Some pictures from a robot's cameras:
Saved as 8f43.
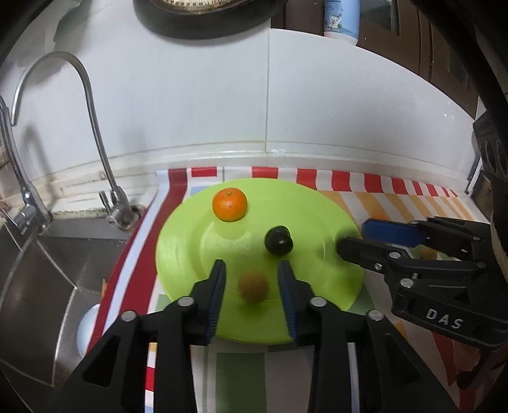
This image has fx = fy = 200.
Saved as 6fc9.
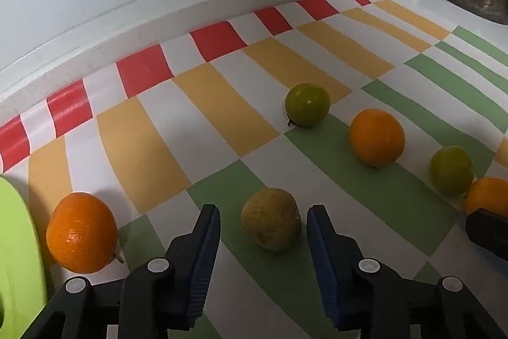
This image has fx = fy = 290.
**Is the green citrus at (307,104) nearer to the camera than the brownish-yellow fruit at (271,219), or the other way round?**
the brownish-yellow fruit

